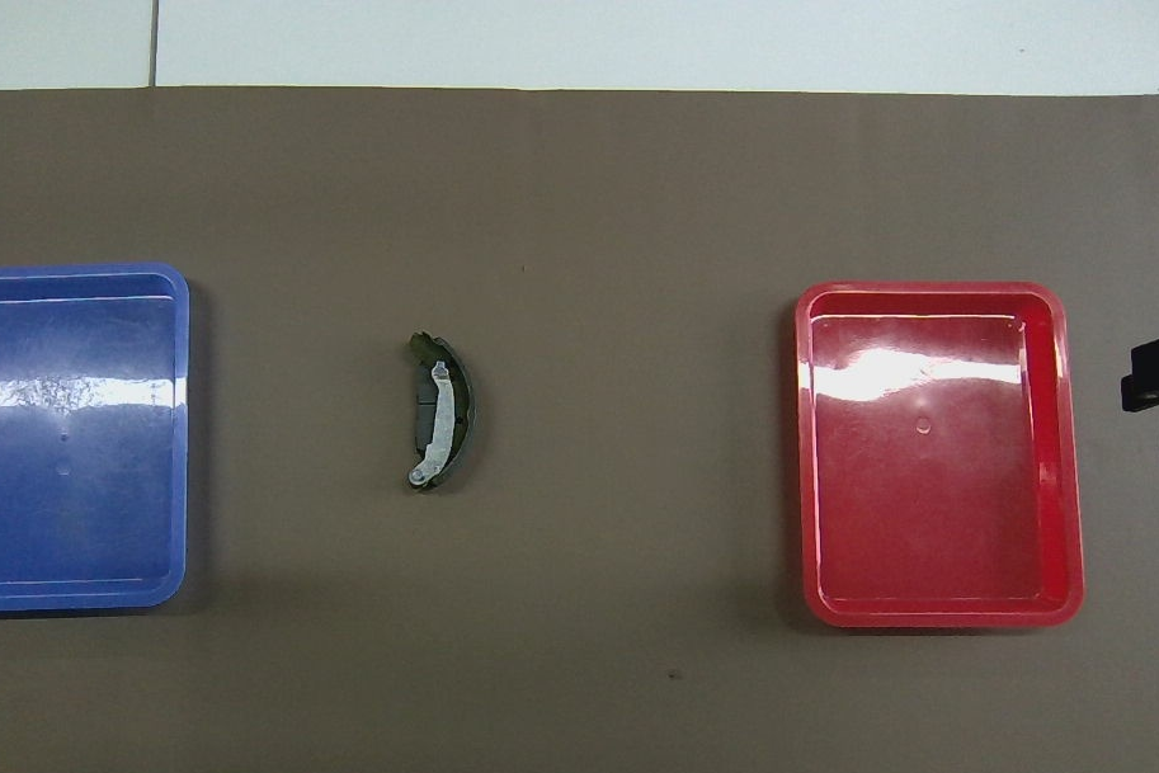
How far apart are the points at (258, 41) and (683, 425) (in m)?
0.597
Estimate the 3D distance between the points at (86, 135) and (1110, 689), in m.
1.157
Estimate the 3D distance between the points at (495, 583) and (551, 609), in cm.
6.0
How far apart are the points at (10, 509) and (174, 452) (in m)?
0.172
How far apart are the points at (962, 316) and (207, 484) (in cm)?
76.8
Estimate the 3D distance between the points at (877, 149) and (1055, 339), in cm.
25.7
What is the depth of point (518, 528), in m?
0.852
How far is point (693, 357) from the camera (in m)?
0.874
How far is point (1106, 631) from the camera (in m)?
0.842
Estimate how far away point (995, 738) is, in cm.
82.4
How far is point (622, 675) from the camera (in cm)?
83.8
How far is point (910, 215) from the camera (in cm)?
88.4
